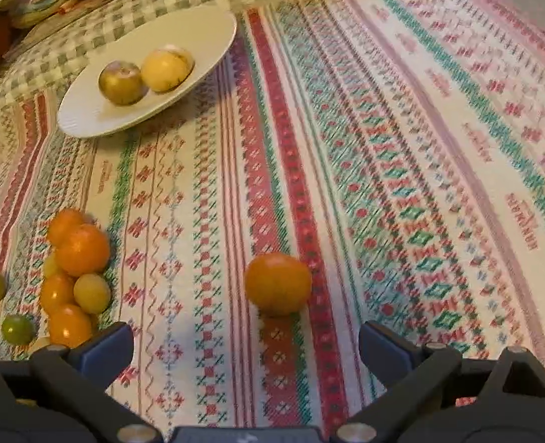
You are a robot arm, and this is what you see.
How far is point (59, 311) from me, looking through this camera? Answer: That's 20.5 centimetres.
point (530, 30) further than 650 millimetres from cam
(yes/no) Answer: no
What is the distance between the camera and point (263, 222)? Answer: It's 23.3 centimetres away.
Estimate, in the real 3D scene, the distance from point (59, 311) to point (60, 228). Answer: I get 7.0 centimetres.
